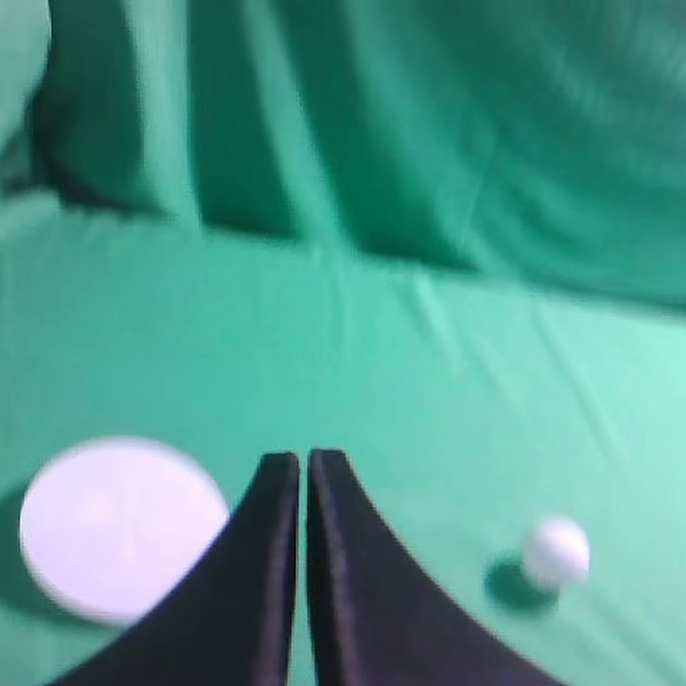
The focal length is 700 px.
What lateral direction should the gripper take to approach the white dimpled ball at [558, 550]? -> Right
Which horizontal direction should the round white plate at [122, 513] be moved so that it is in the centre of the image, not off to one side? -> Right
